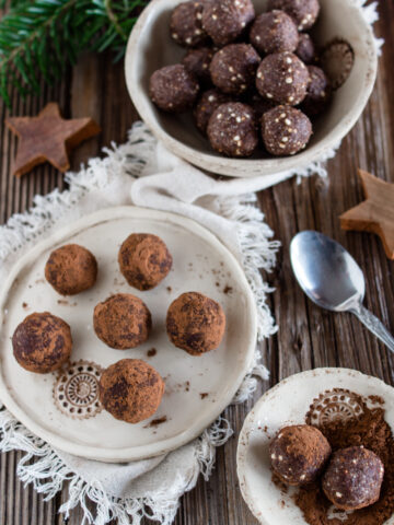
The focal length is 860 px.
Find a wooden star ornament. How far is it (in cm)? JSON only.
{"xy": [48, 138], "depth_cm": 48.1}
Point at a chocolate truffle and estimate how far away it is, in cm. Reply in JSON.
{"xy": [130, 391], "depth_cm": 40.5}
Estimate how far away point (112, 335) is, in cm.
42.1
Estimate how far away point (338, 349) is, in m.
0.452
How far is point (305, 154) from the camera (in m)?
0.428
